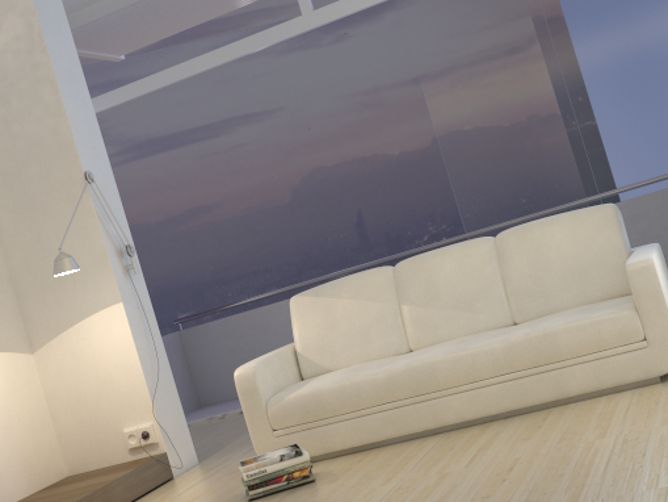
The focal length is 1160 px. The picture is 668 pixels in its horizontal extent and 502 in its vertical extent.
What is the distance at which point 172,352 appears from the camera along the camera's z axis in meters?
10.6

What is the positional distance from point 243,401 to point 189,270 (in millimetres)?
7631

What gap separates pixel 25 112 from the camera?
6924mm

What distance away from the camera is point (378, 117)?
1459cm

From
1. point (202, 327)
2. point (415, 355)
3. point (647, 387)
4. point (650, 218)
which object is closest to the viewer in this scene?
point (647, 387)

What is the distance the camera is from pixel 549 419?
526 centimetres

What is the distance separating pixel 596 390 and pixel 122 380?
284 centimetres

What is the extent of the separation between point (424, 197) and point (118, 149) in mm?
3878

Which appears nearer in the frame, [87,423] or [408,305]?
[408,305]

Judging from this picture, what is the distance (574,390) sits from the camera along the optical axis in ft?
18.0

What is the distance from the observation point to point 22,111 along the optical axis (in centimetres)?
693

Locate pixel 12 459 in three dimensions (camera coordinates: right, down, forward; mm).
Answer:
(-1851, 1199, 6570)

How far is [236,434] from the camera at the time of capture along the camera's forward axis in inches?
320

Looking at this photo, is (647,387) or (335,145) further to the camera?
(335,145)

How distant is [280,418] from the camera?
19.5 feet

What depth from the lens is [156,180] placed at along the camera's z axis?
44.3 feet

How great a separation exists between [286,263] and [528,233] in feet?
26.1

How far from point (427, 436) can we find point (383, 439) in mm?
219

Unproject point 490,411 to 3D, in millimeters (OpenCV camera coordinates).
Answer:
(740, 767, 5611)

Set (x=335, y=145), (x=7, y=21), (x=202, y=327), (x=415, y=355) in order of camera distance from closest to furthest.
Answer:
(x=415, y=355) < (x=7, y=21) < (x=202, y=327) < (x=335, y=145)

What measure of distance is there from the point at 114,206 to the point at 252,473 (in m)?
2.37

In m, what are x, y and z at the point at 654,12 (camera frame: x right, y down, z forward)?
(2.21, -1.65, 8.28)

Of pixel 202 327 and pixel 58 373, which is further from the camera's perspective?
pixel 202 327
